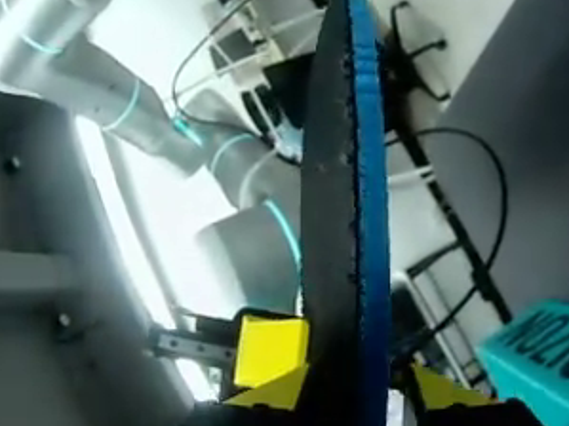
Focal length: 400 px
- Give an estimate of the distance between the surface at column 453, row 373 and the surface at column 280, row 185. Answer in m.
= 2.601
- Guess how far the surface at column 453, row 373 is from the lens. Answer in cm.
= 247.5
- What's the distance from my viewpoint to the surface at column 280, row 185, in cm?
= 46.0
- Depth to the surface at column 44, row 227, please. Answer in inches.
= 123.9
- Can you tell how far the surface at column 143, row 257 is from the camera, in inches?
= 126.9
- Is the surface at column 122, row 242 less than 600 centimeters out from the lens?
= yes
